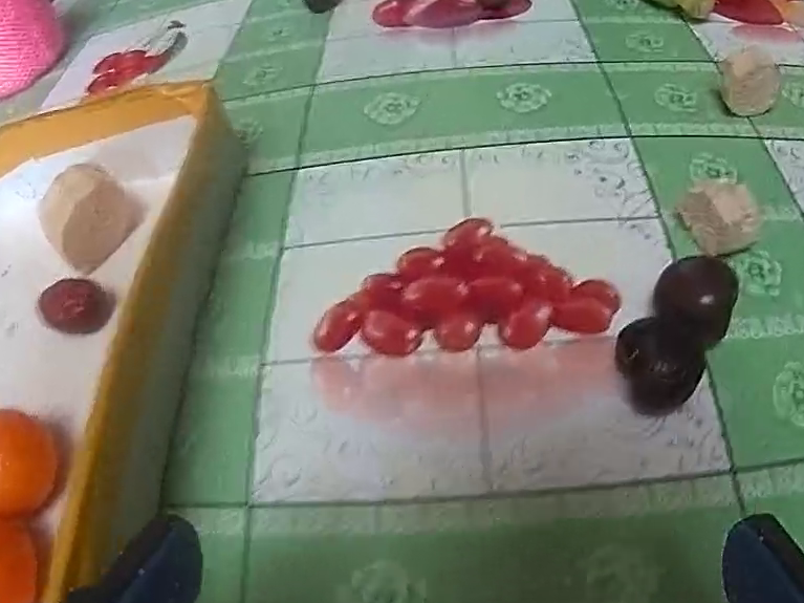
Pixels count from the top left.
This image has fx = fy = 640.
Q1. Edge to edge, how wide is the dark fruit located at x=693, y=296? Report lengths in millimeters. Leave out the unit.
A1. 23

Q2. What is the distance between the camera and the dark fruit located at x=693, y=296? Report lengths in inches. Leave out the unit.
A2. 6.9

